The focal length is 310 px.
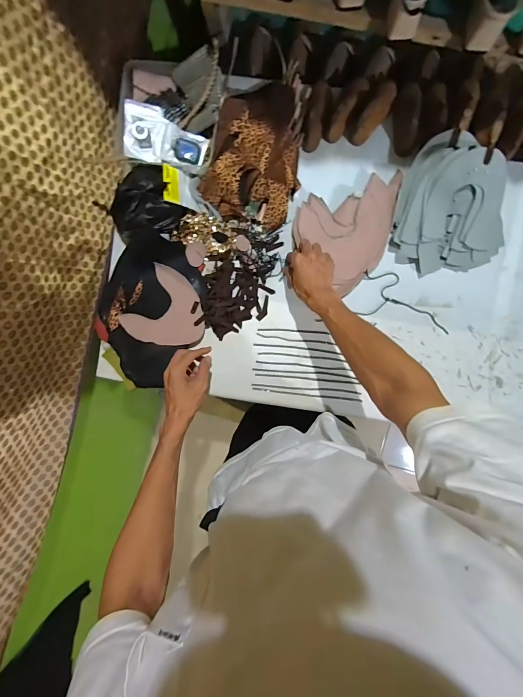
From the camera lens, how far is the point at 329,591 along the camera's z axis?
0.212m

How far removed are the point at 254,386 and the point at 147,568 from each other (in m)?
0.378

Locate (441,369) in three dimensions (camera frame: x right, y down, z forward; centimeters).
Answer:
(38.7, 4.5, 66.6)

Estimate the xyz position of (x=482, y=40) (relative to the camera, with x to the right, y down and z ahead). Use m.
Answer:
(0.367, -0.512, 0.521)

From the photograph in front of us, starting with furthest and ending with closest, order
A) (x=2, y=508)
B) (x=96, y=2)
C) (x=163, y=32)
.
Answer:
(x=163, y=32), (x=2, y=508), (x=96, y=2)

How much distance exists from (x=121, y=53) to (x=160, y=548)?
0.976 metres

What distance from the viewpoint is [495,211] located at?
1.945 feet

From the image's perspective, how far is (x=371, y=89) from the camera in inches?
24.98

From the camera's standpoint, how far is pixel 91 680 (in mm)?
263

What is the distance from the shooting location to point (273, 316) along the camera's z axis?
0.688 meters

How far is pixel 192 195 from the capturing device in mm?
636

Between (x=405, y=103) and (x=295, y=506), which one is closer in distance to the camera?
(x=295, y=506)

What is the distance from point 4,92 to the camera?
0.484m

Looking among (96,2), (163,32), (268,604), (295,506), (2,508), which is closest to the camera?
(268,604)

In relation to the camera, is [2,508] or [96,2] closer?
[96,2]

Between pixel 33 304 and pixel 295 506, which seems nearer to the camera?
pixel 295 506

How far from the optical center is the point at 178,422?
51.1cm

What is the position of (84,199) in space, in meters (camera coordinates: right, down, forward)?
(-0.391, -0.329, 0.697)

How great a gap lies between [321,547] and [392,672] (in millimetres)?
101

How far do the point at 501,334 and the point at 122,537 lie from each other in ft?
2.560

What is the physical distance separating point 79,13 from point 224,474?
2.981ft

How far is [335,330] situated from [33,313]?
59.3cm

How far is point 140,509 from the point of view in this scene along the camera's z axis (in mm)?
425
